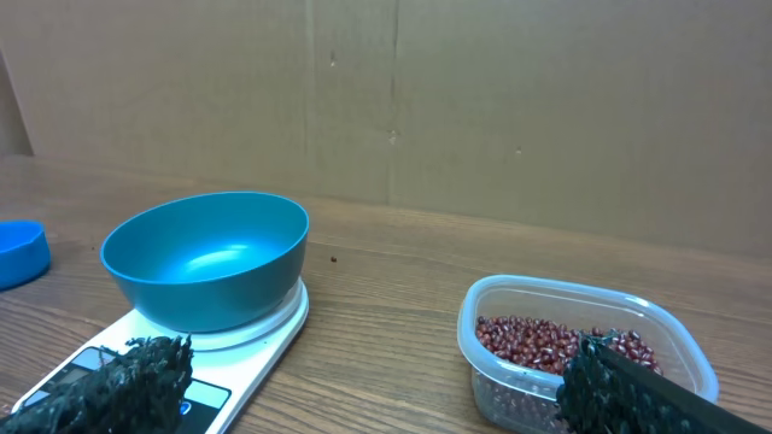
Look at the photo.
**how far is the blue bowl @ (x=202, y=257) in front of gripper along the direction its pointing**
271 mm

**To center the gripper on the white scale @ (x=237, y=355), go left or right?**
left

**I need to line up with the blue bowl @ (x=202, y=257). How far sideways?**
186 mm to the left

